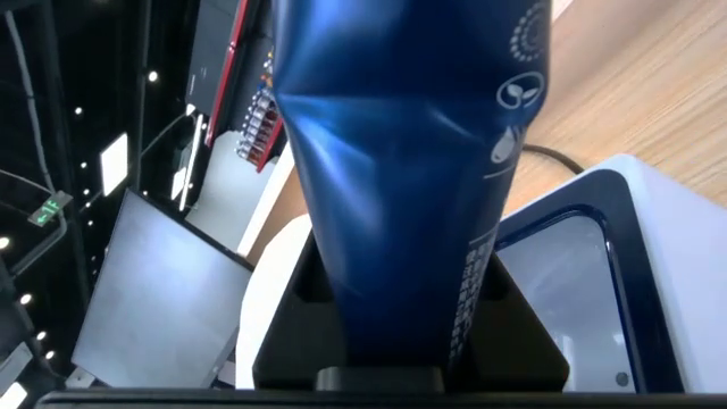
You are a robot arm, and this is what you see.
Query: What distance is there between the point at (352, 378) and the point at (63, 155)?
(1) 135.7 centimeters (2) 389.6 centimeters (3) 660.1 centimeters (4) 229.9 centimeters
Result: (2)
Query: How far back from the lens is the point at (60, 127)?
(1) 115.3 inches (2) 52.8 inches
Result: (1)
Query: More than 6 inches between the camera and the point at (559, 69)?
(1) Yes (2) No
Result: (1)
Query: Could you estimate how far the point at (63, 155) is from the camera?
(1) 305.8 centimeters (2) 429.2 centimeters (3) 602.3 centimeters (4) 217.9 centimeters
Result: (1)
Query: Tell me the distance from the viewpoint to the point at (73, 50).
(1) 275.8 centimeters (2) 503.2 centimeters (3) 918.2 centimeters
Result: (1)
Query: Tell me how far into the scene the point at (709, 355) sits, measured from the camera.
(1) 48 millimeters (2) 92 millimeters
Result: (2)
